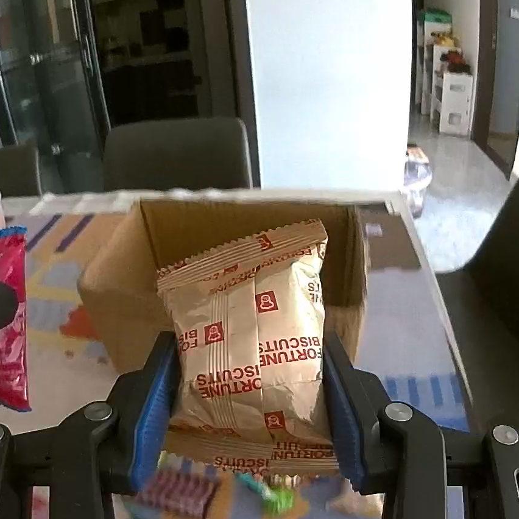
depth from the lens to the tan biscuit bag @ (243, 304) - 11.0 cm
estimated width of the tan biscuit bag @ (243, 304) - 4.0 cm
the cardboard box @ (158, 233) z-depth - 41.7 cm
